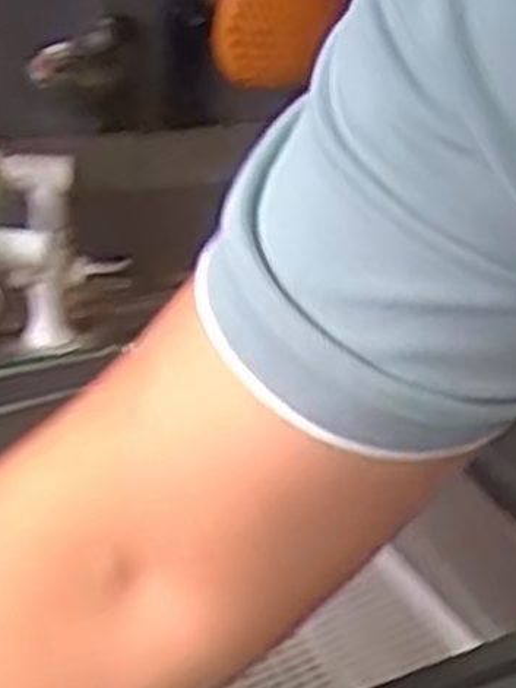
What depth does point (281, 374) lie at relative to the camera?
9.65 inches

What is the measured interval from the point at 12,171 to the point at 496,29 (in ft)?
2.388

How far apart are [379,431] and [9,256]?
560 millimetres

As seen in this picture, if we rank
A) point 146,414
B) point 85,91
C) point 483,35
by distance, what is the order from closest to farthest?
1. point 483,35
2. point 146,414
3. point 85,91

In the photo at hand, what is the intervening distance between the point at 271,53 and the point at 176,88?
0.351 ft

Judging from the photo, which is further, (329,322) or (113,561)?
(113,561)

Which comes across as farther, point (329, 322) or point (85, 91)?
point (85, 91)

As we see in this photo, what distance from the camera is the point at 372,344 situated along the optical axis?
0.236m

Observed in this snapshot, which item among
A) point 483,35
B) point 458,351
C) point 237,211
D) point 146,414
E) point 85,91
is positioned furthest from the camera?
point 85,91

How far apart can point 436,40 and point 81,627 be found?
0.181 m

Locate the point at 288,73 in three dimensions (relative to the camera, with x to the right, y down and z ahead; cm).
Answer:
(3.0, -26.6, 108.9)

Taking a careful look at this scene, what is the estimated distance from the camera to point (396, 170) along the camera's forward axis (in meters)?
0.220

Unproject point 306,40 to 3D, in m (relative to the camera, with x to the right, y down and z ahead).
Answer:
(0.046, -0.294, 1.067)

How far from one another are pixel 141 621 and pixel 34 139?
0.710m

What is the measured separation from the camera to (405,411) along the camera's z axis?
9.53 inches

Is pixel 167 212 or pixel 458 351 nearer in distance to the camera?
pixel 458 351

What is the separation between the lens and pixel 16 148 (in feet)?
3.025

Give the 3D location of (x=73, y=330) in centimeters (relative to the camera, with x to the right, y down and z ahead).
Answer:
(-15.1, -1.2, 95.1)

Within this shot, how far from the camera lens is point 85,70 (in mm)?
927

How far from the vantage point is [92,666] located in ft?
1.004

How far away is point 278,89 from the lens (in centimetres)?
109.9

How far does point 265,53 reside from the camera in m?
1.049

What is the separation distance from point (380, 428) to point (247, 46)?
0.835 m
